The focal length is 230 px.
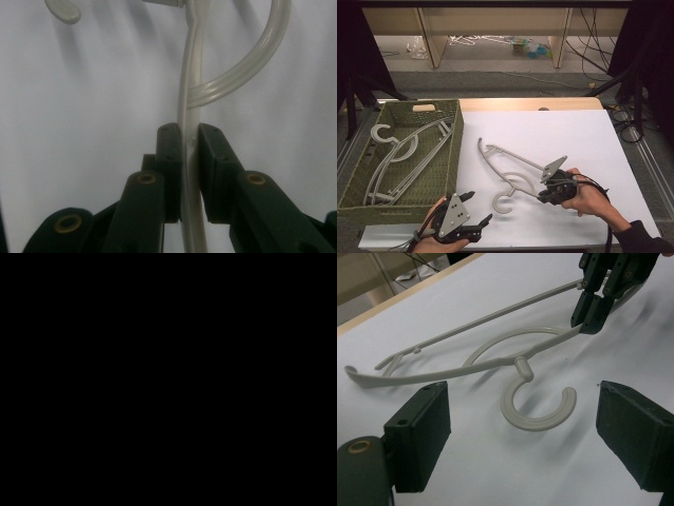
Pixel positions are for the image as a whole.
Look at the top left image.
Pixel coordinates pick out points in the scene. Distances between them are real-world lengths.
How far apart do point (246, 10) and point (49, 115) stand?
14.5cm

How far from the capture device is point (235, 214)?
68mm

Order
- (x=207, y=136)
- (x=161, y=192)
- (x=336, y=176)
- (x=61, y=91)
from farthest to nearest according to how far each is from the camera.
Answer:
(x=61, y=91), (x=336, y=176), (x=207, y=136), (x=161, y=192)

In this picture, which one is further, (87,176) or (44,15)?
(44,15)

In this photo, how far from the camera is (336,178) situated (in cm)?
12.5

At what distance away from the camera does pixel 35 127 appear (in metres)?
0.146

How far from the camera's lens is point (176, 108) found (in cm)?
14.0

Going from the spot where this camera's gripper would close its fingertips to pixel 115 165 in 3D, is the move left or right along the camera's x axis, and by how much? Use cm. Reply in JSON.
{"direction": "left", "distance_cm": 3.9}

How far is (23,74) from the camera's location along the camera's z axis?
15.4 centimetres

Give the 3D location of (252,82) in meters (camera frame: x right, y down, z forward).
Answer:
(0.051, -0.027, 0.139)

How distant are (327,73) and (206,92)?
9.2 cm

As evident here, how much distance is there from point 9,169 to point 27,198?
0.077ft

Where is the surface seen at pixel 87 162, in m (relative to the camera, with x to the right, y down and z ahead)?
(-0.050, 0.022, 0.138)

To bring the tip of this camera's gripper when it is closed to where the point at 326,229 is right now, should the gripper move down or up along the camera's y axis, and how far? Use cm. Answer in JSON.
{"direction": "down", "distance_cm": 1.7}

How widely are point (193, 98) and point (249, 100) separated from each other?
58mm

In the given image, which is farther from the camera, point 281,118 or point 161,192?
point 281,118

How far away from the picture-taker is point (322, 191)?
0.124 m

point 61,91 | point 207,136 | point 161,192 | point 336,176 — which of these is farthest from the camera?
point 61,91

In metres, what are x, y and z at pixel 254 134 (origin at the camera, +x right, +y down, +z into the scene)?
(0.050, 0.005, 0.133)

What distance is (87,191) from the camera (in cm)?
13.4

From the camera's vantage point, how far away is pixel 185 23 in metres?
0.151

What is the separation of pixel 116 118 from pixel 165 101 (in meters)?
0.032

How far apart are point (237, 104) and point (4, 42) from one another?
16.6 cm

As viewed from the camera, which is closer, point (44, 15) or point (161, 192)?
point (161, 192)

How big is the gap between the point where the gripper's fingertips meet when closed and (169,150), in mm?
34

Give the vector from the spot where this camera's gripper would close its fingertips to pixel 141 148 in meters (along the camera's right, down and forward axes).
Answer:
(-0.024, 0.004, 0.024)

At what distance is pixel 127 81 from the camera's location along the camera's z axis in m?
0.146
